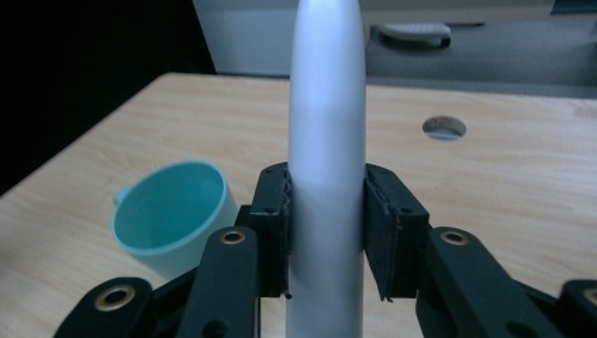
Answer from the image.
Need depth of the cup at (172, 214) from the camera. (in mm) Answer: Roughly 270 mm.
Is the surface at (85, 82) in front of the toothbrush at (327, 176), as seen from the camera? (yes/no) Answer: No.
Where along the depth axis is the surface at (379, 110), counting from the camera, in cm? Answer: Roughly 42.3 cm.
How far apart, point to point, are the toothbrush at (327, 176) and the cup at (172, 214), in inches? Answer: Roughly 8.7 in.
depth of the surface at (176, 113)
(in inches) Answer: Roughly 20.1 in.
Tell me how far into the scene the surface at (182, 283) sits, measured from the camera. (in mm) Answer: Roughly 68 mm.
